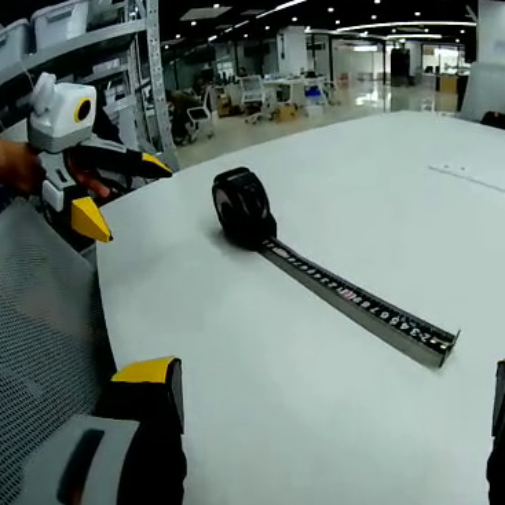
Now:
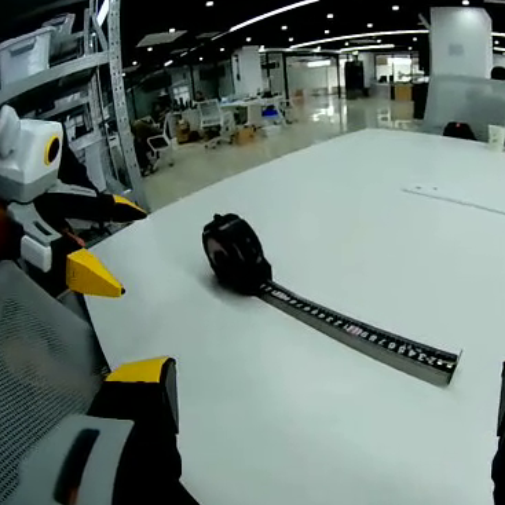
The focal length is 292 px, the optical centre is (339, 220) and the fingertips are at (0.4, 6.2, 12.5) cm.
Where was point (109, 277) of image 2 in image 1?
[101, 222]
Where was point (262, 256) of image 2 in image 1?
[267, 211]
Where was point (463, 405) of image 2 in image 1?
[454, 389]
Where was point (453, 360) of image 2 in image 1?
[449, 340]
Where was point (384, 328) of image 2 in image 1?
[379, 296]
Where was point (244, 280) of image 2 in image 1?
[247, 234]
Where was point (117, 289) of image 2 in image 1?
[106, 235]
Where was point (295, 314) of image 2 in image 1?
[292, 272]
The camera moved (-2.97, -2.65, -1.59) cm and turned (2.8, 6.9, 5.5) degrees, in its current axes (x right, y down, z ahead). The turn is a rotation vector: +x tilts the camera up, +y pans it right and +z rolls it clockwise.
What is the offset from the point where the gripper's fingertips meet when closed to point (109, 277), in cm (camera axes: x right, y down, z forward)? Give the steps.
Match in image 1: (101, 222)
Lens distortion: too large to triangulate
Estimated depth ≈ 14.7 cm
Right of the camera ≈ -15.4 cm
Down from the camera ≈ 3.8 cm
From the fingertips = (right, down, depth) − fingertips = (-15.4, 3.8, 14.7) − (0.4, 6.2, 12.5) = (-15.8, -2.4, 2.2) cm
Between the fingers? no
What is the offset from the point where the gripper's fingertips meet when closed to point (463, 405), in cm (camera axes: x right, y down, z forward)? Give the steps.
Match in image 1: (454, 389)
Lens distortion: too large to triangulate
Estimated depth ≈ 18.8 cm
Right of the camera ≈ 10.1 cm
Down from the camera ≈ 15.1 cm
From the fingertips = (right, down, depth) − fingertips = (10.1, 15.1, 18.8) − (0.4, 6.2, 12.5) = (9.7, 8.9, 6.3) cm
Between the fingers? no
